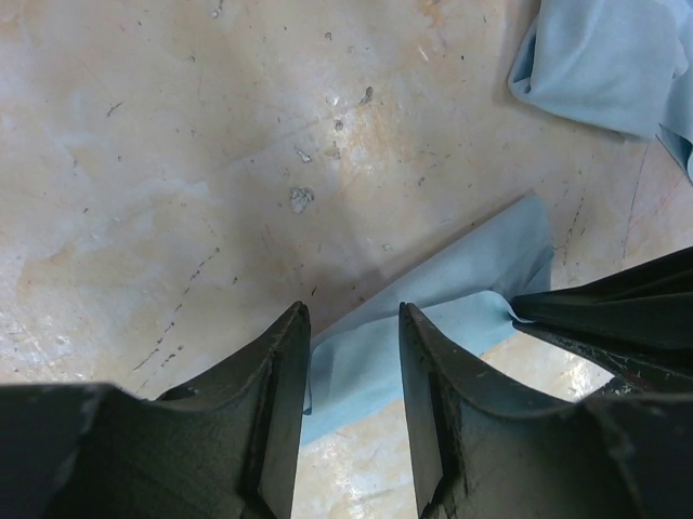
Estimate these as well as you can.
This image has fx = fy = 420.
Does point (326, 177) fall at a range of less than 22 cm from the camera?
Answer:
Yes
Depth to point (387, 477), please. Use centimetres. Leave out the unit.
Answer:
18.9
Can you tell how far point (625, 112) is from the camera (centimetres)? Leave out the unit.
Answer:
17.4
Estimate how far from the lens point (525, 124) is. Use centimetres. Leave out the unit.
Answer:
17.4
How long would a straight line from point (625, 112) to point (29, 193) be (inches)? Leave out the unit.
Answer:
8.5
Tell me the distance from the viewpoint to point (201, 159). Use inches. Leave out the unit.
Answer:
5.2
